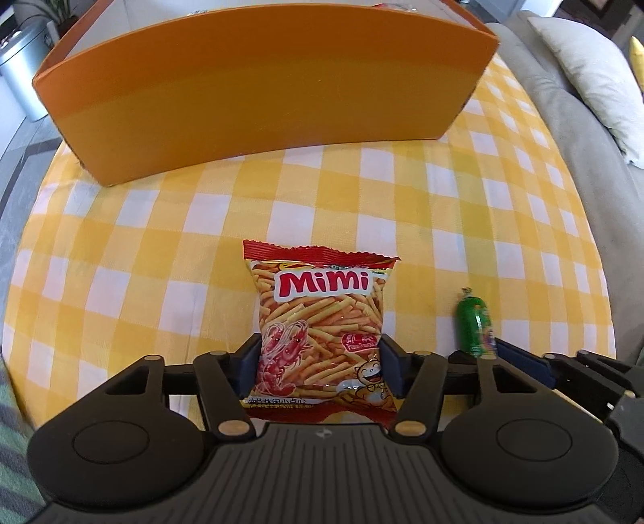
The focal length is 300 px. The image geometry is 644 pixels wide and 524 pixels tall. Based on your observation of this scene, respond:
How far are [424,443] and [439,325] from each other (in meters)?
0.131

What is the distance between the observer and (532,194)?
0.230 meters

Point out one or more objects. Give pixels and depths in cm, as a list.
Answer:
- Mimi shrimp-stick bag (322, 330): 12.7 cm

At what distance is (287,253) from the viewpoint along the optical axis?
14.6cm

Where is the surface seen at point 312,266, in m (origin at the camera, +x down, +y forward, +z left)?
(-0.002, 0.138, 0.005)

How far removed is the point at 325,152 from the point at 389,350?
15.0cm

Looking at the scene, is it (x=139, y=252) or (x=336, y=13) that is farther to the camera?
(x=139, y=252)

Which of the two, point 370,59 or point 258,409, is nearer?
point 258,409

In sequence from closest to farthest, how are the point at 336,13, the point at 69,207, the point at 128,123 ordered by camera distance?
the point at 336,13
the point at 128,123
the point at 69,207

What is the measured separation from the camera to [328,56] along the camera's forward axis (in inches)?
5.33

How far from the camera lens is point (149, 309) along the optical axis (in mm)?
155

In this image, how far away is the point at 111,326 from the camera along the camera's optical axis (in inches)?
5.77

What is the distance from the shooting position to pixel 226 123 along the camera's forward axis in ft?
0.541

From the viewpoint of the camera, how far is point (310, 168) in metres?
0.202

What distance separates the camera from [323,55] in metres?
0.134

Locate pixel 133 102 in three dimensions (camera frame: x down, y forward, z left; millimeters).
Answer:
(-93, 123, 106)

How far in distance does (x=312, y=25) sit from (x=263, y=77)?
41 mm

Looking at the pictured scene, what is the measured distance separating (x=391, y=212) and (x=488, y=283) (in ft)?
0.281
